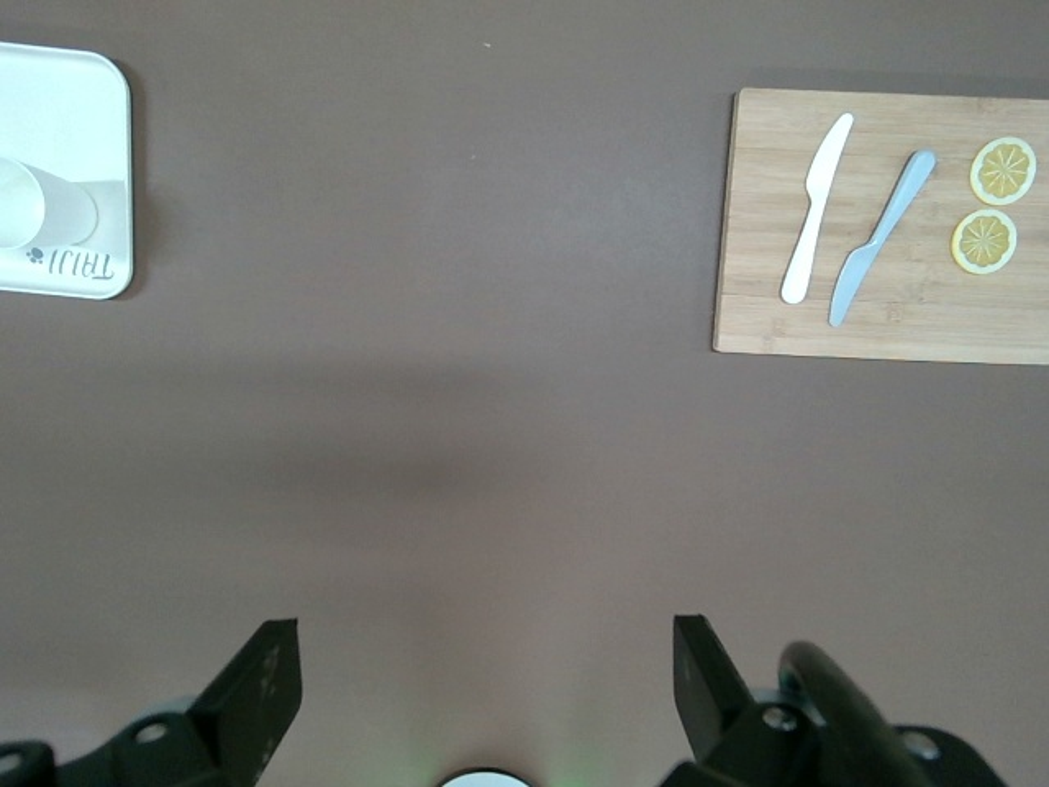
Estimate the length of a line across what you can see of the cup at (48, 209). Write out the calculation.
Real size ≈ 6.4 cm
Edges: (48, 172), (48, 245)
Size in pixels = 245 - 172 = 73 px
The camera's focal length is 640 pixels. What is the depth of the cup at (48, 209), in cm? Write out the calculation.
Distance from the camera = focal length · real size / size in pixels = 640 · 6.4 / 73 = 56.1 cm
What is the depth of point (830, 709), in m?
0.10
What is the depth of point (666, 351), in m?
0.62
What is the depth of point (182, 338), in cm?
61.9
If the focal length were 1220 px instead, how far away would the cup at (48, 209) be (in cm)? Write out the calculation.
Distance from the camera = focal length · real size / size in pixels = 1220 · 6.4 / 73 = 107.0 cm
